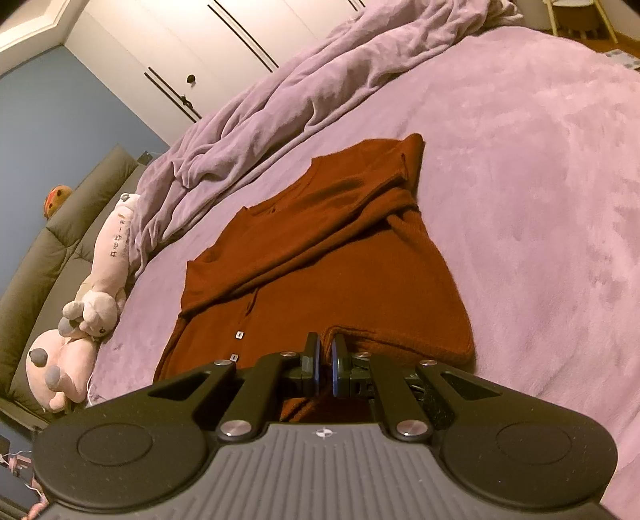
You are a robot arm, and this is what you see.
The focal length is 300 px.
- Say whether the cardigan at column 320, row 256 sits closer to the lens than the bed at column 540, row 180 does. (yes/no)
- No.
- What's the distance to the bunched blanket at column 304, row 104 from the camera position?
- 23.9in.
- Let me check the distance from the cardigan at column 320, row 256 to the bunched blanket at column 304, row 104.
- 18.1in.
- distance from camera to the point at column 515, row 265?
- 7.2in.
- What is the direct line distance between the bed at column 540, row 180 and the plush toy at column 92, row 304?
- 45.0in.
